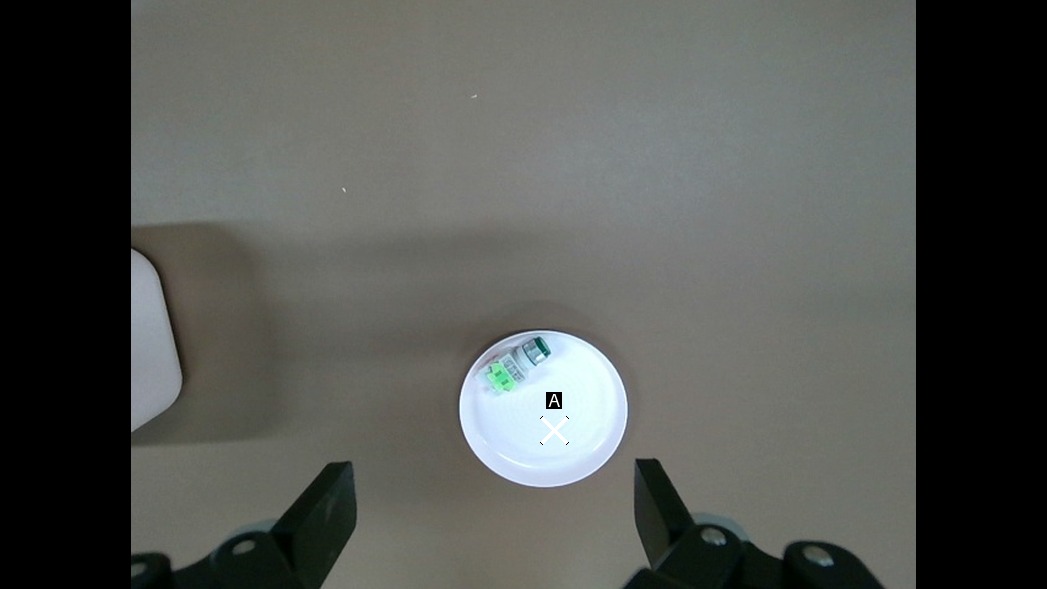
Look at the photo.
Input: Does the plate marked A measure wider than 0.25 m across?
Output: No.
